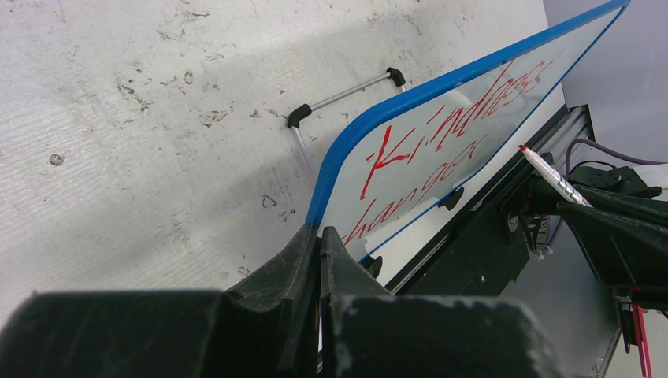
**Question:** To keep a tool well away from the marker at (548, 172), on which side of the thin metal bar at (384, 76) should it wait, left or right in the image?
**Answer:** Left

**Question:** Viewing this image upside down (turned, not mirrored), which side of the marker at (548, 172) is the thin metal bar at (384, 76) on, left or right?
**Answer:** Right

